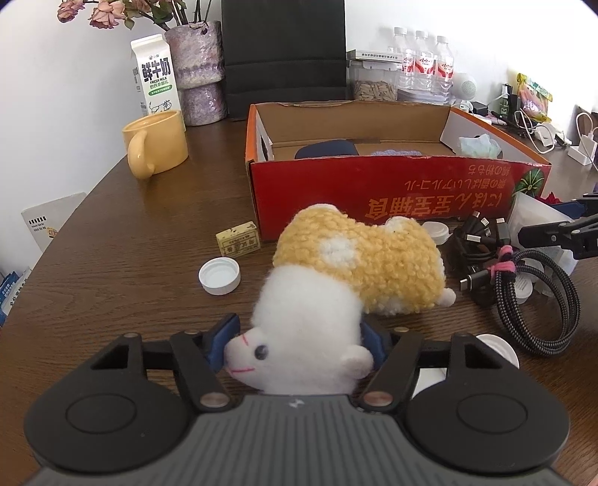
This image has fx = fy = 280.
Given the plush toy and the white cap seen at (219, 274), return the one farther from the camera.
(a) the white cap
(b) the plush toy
a
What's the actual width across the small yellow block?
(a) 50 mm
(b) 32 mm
b
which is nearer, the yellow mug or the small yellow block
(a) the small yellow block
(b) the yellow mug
a
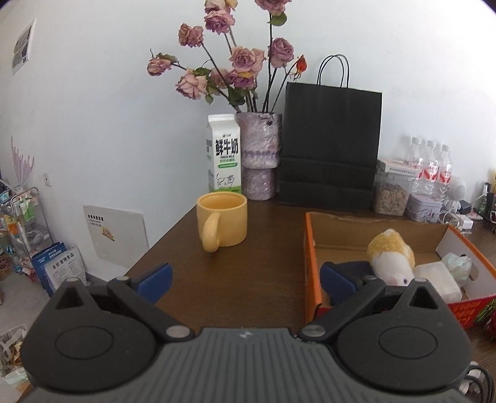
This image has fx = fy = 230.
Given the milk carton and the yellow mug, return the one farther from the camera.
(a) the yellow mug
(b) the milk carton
b
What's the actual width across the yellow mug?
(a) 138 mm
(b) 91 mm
b
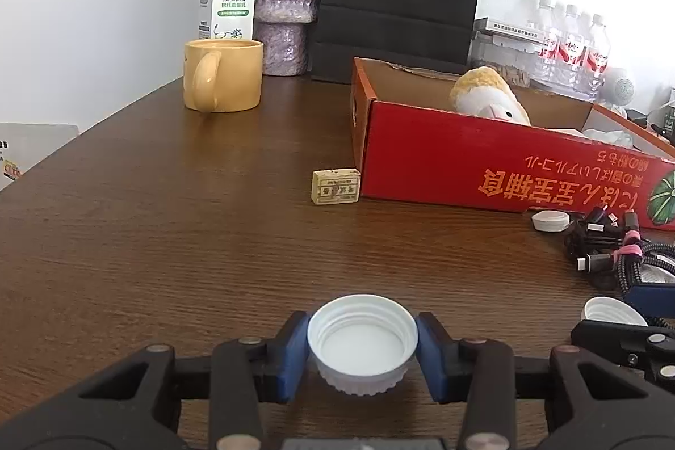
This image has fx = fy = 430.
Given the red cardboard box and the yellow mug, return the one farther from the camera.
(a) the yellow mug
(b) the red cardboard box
a
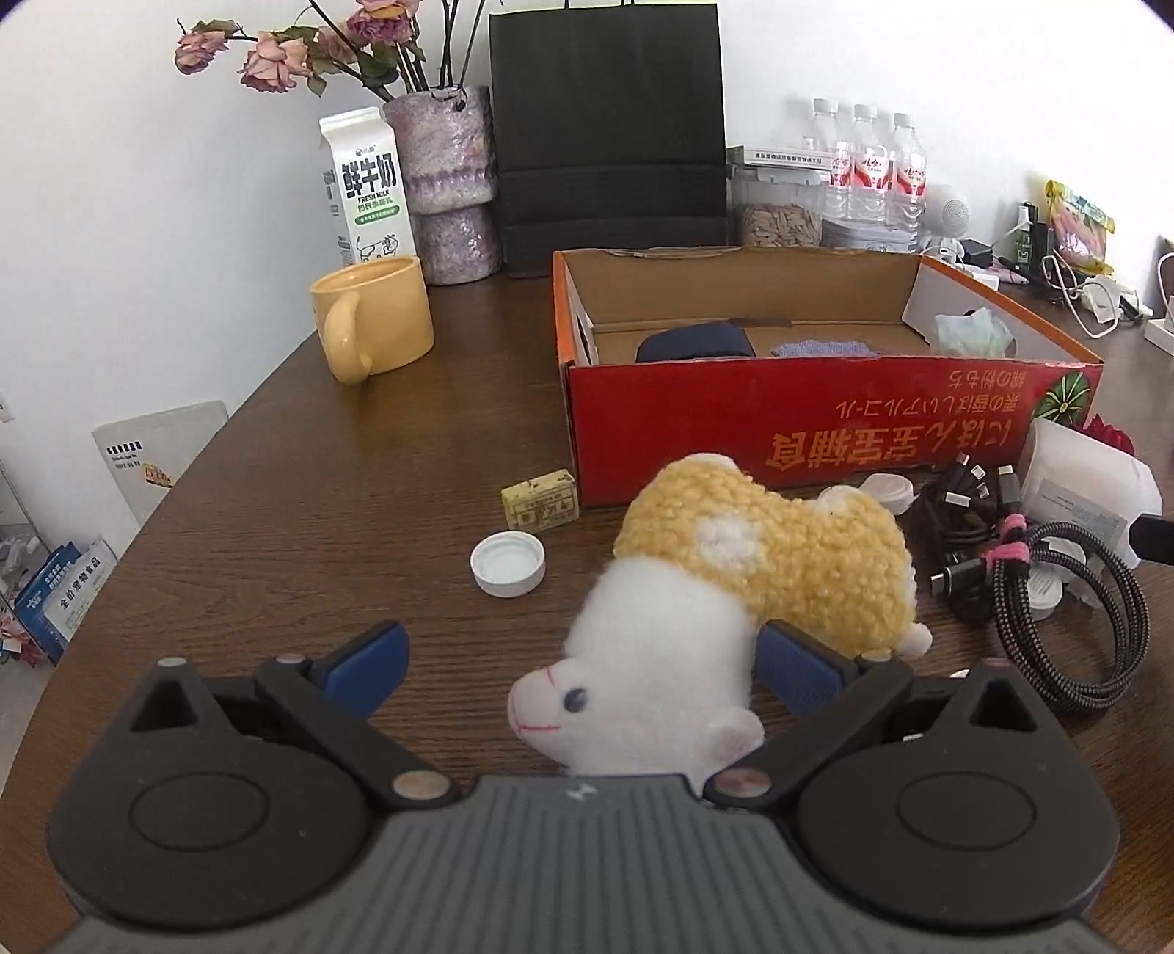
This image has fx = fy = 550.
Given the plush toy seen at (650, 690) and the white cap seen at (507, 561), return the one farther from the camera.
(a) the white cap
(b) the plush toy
a
